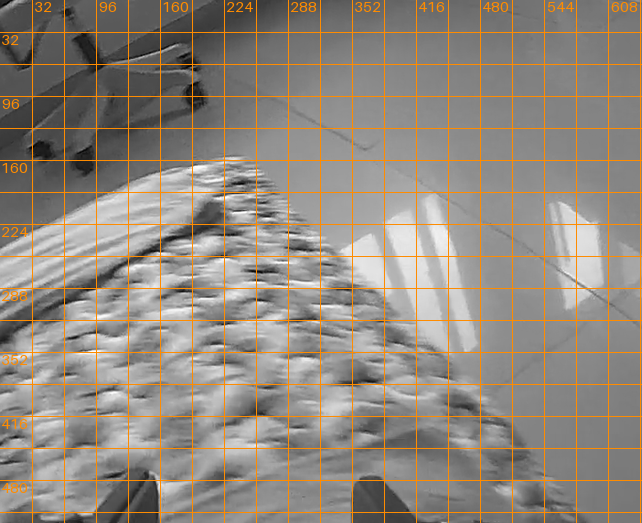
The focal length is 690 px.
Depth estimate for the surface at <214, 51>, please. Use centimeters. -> 207.4 cm.
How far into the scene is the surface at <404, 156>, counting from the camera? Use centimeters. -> 119.0 cm.
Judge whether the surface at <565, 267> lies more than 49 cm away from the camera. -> Yes.
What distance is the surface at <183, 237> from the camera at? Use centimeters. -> 37.1 cm.
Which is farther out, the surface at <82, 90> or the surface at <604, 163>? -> The surface at <82, 90>.
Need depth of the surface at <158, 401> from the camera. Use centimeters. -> 25.6 cm.
